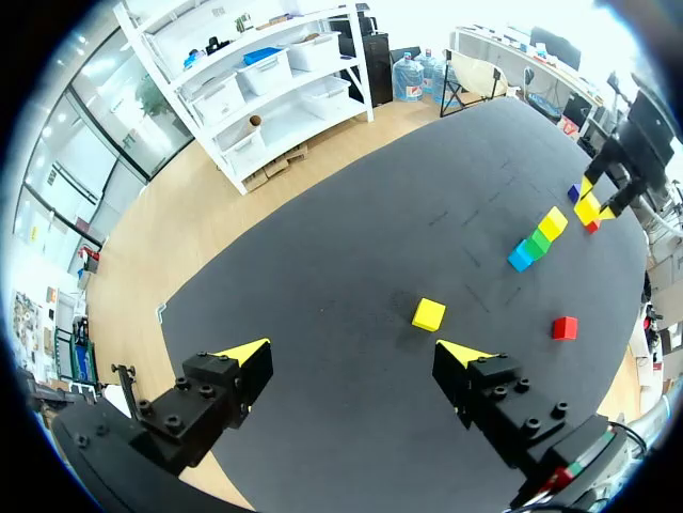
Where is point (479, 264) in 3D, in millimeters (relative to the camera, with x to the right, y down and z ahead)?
(183, 5, 284)

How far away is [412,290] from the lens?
28.7 cm

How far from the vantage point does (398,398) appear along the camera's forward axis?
0.778ft

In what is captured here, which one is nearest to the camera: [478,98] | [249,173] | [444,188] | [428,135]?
[444,188]

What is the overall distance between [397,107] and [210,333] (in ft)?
6.641

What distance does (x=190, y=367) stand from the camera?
0.060 meters

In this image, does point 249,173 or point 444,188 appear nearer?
point 444,188

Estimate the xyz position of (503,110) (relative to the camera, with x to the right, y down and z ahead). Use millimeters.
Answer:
(432, -429, 421)

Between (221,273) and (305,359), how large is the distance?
20.9cm

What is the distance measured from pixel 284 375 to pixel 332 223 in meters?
0.234

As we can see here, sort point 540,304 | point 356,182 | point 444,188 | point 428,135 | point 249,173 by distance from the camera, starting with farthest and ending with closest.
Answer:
point 249,173 > point 428,135 > point 356,182 > point 444,188 > point 540,304

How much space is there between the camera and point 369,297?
292 mm

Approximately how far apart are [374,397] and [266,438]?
0.174m

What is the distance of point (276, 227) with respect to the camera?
0.358 m

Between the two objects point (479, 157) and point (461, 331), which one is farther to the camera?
point (479, 157)

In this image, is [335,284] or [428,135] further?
[428,135]

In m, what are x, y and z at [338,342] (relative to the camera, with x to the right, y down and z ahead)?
(-0.016, 0.104, 0.276)

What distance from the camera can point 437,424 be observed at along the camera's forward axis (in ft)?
0.701

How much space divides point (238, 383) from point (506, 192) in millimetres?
442

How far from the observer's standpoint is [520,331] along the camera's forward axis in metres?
0.237

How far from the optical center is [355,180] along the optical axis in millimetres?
371

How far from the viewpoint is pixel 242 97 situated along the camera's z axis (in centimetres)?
88.8

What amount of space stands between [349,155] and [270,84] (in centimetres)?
71.9
